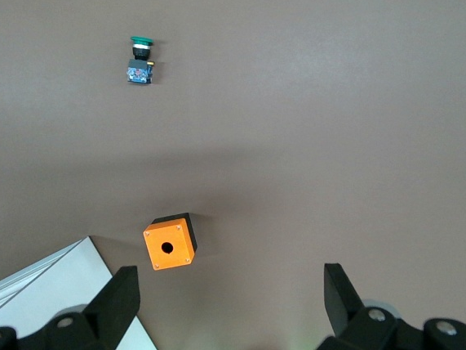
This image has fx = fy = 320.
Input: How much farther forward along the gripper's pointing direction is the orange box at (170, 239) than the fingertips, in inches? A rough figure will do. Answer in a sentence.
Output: The axial distance from the jaws to the orange box at (170, 239) is 15 inches.
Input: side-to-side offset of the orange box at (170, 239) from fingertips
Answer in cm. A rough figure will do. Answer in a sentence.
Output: Compared with the fingertips, the orange box at (170, 239) sits off to the side by 13 centimeters left.
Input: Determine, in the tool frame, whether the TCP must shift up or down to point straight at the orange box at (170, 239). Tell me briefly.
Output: You'd move down.
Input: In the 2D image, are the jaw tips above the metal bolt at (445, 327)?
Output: Yes.
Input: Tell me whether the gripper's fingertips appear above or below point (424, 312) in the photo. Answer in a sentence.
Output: In the photo, the gripper's fingertips are above point (424, 312).
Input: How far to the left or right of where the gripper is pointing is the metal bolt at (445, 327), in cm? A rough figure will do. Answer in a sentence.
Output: Relative to the jaws, the side-to-side position of the metal bolt at (445, 327) is 7 centimeters right.
